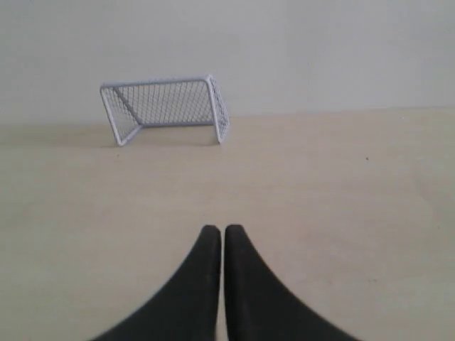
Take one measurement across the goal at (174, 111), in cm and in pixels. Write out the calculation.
Real span ≈ 21.8 cm
Endpoints: (108, 117), (225, 108)
Span in the image = sqrt((225 - 108)^2 + (117 - 108)^2) = 117 px
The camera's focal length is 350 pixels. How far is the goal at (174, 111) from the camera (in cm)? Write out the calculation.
Distance = focal length * real span / span in the image = 350 * 21.8 / 117 = 65.2 cm
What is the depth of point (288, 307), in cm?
7.1
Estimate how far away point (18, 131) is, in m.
0.828
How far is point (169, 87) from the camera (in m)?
0.685
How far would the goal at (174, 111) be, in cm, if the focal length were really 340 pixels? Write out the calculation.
Distance = focal length * real span / span in the image = 340 * 21.8 / 117 = 63.4 cm
